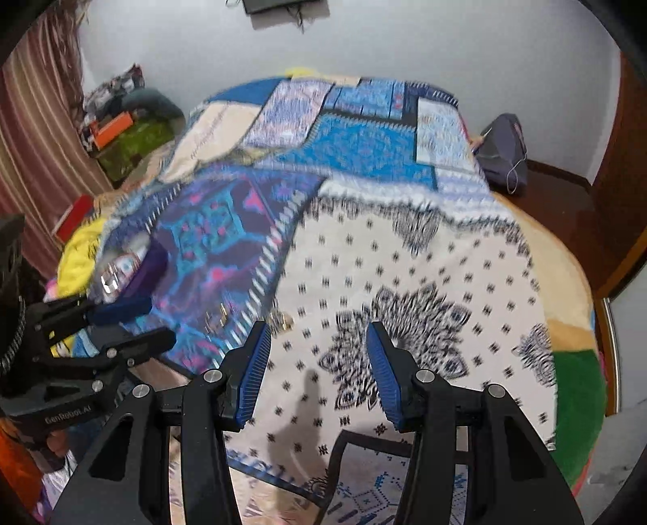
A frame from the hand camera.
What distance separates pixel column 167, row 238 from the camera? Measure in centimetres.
26.4

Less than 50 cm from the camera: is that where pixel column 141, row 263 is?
yep

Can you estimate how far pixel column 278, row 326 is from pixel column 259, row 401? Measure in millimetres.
62

